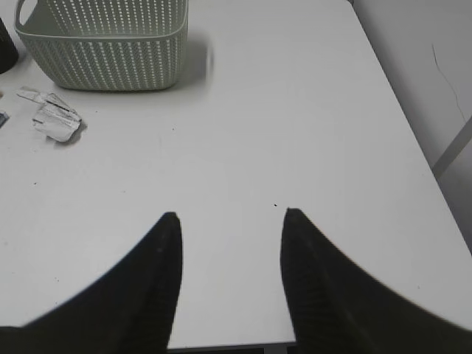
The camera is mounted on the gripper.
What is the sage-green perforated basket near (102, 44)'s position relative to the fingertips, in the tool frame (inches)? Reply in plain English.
Go 5.7 in left, 0.9 in up and 13.6 in forward.
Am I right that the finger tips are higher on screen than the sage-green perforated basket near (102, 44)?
No.
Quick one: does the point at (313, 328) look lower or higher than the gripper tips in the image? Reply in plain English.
The point at (313, 328) is lower in the image.
